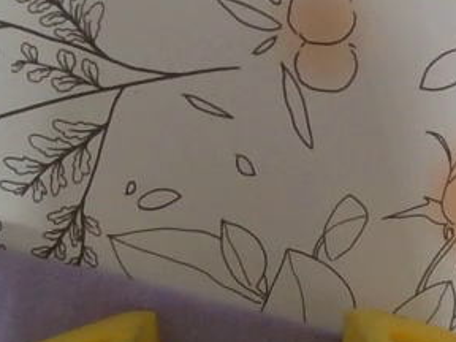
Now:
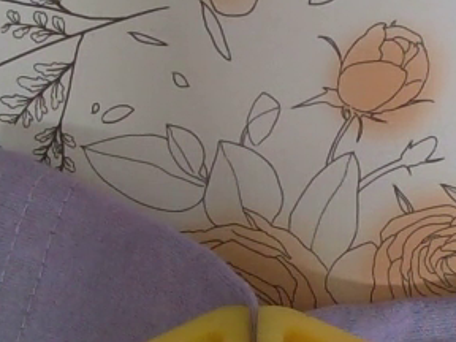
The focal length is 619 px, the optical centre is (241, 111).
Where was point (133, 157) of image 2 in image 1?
[175, 257]
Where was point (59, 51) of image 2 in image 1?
[88, 107]
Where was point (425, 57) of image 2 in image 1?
out of view
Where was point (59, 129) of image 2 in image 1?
[80, 209]
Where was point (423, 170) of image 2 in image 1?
out of view
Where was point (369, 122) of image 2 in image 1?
out of view
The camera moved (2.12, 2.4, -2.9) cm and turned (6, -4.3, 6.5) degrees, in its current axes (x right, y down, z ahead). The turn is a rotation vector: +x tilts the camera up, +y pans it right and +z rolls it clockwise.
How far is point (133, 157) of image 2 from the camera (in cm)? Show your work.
In image 1: (175, 257)
Lens distortion: small
Without the rotation = (175, 257) rotated by (-6, 4.3, -6.5) degrees = (241, 331)
Disparity in y = 331 - 157 = 174 px
Pixels from centre = 331 - 111 = 220 px
Depth = (focal length · move down - pixels from centre · move ahead) / disparity = (619 · 2.4 - 220 · (-2.9)) / 174 = (1485.6 - (-638)) / 174 = 2123.6 / 174 = 12.2 cm
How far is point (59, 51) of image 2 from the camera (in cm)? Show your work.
In image 1: (88, 107)
Lens distortion: small
Without the rotation = (88, 107) rotated by (-6, 4.3, -6.5) degrees = (140, 186)
Disparity in y = 186 - 51 = 135 px
Pixels from centre = 186 - 111 = 75 px
Depth = (focal length · move down - pixels from centre · move ahead) / disparity = (619 · 2.4 - 75 · (-2.9)) / 135 = (1485.6 - (-217.5)) / 135 = 1703.1 / 135 = 12.6 cm
